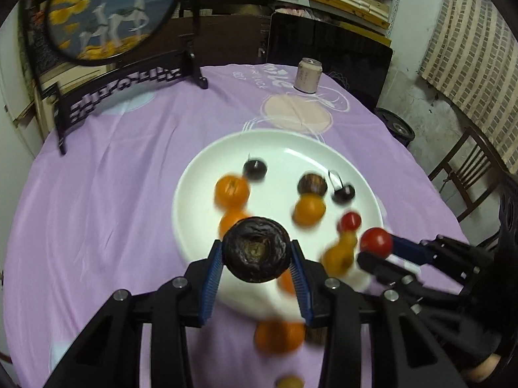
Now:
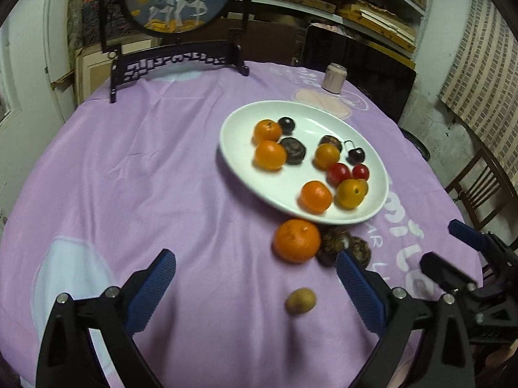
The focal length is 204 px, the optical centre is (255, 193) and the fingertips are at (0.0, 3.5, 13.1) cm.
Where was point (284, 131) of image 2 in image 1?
[254, 178]
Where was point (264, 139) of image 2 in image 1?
[229, 205]
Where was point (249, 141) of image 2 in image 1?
[212, 202]
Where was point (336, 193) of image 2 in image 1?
[322, 261]
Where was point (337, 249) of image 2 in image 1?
[323, 341]
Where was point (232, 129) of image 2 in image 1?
[188, 194]
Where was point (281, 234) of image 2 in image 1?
[262, 335]
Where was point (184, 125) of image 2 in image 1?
[136, 187]
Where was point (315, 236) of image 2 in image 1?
[299, 331]
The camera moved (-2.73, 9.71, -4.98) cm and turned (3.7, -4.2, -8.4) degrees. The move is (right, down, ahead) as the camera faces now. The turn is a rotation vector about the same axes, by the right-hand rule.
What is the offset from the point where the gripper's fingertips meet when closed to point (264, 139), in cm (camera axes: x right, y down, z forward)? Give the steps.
In image 1: (229, 205)
Lens distortion: small
Without the rotation = (229, 205) rotated by (-3.7, 4.2, 8.4) degrees = (242, 215)
Shift in y = 215 - 139 = 76 px
Pixels from centre = 215 - 193 = 22 px
Depth = (focal length * move down - pixels from centre * move ahead) / shift = (204 * 9.71 - 22 * (-4.98)) / 76 = (1980.84 - (-109.56)) / 76 = 2090.4 / 76 = 27.5 cm
Right of the camera = (x - centre x) * depth / focal length = (264 - 255) * 27.5 / 204 = 1.2 cm
Down from the camera = (y - centre y) * depth / focal length = (139 - 193) * 27.5 / 204 = -7.3 cm
From the fingertips = (right, down, depth) - fingertips = (1.2, -7.3, 27.5) - (0.0, 3.5, 13.1) = (1.2, -10.8, 14.4) cm
Would the fingertips close on that exact spot? no
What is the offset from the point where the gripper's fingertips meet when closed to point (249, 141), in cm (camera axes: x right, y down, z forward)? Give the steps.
In image 1: (212, 202)
Lens distortion: small
Without the rotation = (212, 202) rotated by (-3.7, 4.2, 8.4) degrees = (225, 210)
Shift in y = 210 - 141 = 69 px
Pixels from centre = 210 - 193 = 17 px
Depth = (focal length * move down - pixels from centre * move ahead) / shift = (204 * 9.71 - 17 * (-4.98)) / 69 = (1980.84 - (-84.66)) / 69 = 2065.5 / 69 = 29.9 cm
Right of the camera ≈ -0.9 cm
Down from the camera ≈ -7.8 cm
From the fingertips = (right, down, depth) - fingertips = (-0.9, -7.8, 29.9) - (0.0, 3.5, 13.1) = (-0.9, -11.3, 16.8) cm
Would the fingertips close on that exact spot? no
